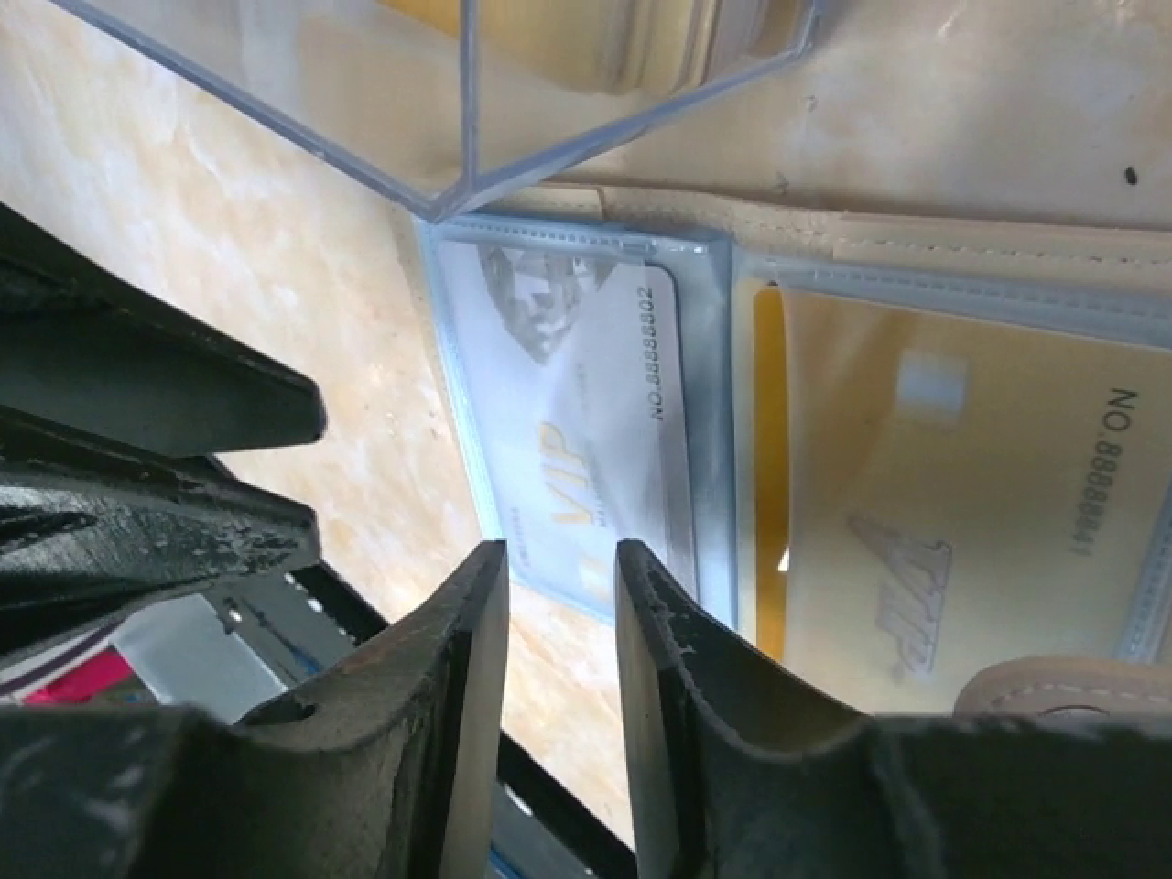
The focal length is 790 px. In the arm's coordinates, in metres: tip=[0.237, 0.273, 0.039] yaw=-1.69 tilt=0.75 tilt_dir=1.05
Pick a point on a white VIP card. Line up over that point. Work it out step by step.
White VIP card: at (563, 328)
Going straight down, the gripper lands at: (635, 496)
Error right in the image ≈ -0.018 m
Error up in the image ≈ 0.033 m
Image right, in the arm's axes = (cos(yaw), sin(yaw)) = (cos(-1.69), sin(-1.69)) = (-0.119, -0.993)
Image up, in the arm's axes = (-sin(yaw), cos(yaw)) = (0.993, -0.119)
Move = error right × image right + error up × image up = -0.018 × (-0.119, -0.993) + 0.033 × (0.993, -0.119) = (0.035, 0.014) m
Target = tip + move = (0.237, 0.273) + (0.035, 0.014) = (0.272, 0.287) m
Length of the move = √(0.035² + 0.014²) = 0.038 m
Lined up before the move (within 0.02 m)? 0.038 ≥ 0.02, so no
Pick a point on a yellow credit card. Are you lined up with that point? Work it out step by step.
Yellow credit card: at (984, 434)
Going straight down, the gripper lands at: (635, 496)
Error right in the image ≈ 0.058 m
Error up in the image ≈ 0.039 m
Image right, in the arm's axes = (cos(yaw), sin(yaw)) = (cos(-1.69), sin(-1.69)) = (-0.119, -0.993)
Image up, in the arm's axes = (-sin(yaw), cos(yaw)) = (0.993, -0.119)
Move = error right × image right + error up × image up = 0.058 × (-0.119, -0.993) + 0.039 × (0.993, -0.119) = (0.032, -0.062) m
Target = tip + move = (0.237, 0.273) + (0.032, -0.062) = (0.269, 0.211) m
Length of the move = √(0.032² + (-0.062)²) = 0.070 m
Lined up (within 0.02 m)? 0.070 ≥ 0.02, so no
